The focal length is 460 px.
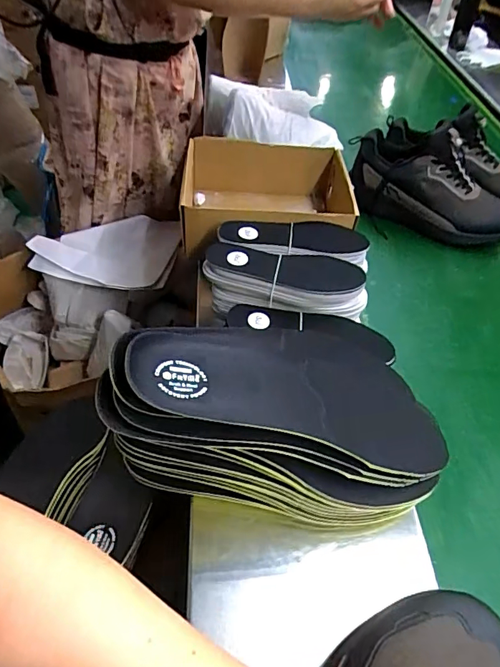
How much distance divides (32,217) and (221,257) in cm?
144.0

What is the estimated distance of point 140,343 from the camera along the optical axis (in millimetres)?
360

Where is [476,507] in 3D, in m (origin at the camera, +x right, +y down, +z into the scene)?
(0.260, 0.199, 0.530)

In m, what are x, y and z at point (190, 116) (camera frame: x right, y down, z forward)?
(-0.141, -0.512, 1.090)

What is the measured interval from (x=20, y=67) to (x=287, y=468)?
1.41 metres

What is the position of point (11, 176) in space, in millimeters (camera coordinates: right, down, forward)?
(-831, -549, 1609)

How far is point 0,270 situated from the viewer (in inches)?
42.79

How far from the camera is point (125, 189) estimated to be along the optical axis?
1108mm

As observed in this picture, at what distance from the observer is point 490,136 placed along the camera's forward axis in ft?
2.94

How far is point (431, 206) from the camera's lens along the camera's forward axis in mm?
868

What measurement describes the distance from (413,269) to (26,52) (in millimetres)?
1159

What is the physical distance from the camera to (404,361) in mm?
677

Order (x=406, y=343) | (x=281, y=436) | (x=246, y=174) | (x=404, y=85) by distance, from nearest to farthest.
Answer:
(x=281, y=436) → (x=406, y=343) → (x=246, y=174) → (x=404, y=85)

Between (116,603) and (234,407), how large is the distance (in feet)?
0.53

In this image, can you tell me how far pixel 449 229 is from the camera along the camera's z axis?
865 millimetres

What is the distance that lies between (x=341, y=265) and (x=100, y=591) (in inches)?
19.44

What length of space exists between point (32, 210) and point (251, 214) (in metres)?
1.38

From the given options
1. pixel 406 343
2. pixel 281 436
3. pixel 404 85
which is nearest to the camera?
pixel 281 436

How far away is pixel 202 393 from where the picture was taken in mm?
366

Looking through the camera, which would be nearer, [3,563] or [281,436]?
[3,563]

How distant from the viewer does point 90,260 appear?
3.460 feet

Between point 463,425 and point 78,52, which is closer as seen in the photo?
point 463,425

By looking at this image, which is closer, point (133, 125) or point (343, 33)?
point (133, 125)
